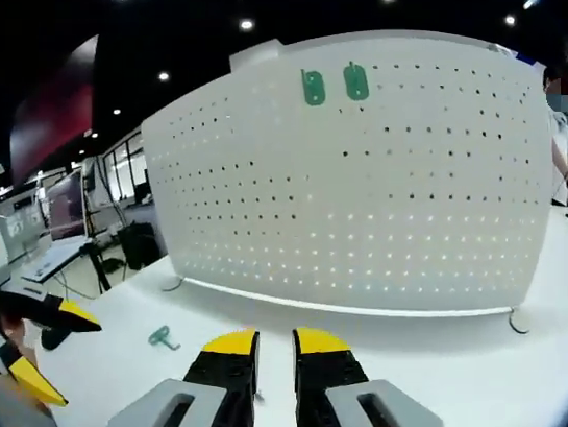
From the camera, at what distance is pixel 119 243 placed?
11.464 feet

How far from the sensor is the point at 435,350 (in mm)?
189

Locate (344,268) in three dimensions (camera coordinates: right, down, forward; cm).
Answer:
(8.3, 7.5, 28.8)

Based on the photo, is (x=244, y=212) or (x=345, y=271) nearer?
(x=345, y=271)

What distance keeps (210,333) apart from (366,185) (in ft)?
0.997

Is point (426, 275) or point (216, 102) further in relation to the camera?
point (216, 102)

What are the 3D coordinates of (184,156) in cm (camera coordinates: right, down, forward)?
(-16.9, -10.1, 34.4)

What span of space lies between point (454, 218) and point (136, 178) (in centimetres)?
605.5

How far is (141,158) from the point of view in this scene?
446.4 cm

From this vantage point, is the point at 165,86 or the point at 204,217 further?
the point at 165,86

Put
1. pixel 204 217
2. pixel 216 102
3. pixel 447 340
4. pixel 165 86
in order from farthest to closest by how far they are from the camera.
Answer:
pixel 165 86
pixel 204 217
pixel 216 102
pixel 447 340

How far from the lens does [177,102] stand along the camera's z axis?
1.044 ft

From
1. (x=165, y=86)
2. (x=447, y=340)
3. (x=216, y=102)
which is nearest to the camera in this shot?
(x=447, y=340)

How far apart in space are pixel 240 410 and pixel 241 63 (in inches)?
123.92

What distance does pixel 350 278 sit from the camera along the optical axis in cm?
28.8

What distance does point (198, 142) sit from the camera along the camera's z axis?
0.325 m

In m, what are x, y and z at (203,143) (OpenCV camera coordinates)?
(-0.125, -0.112, 0.320)

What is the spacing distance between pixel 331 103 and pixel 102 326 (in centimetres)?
54.5

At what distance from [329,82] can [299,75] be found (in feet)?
0.128

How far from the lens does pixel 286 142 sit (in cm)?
26.9

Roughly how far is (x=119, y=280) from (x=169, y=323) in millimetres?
2554

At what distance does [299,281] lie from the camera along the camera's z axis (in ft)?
1.063

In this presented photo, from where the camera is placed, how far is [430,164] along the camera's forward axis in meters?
0.205
